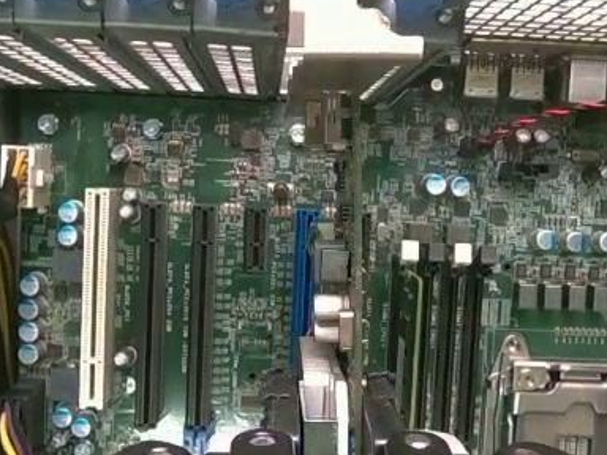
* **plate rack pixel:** Not in the image.
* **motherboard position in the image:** [212, 236]
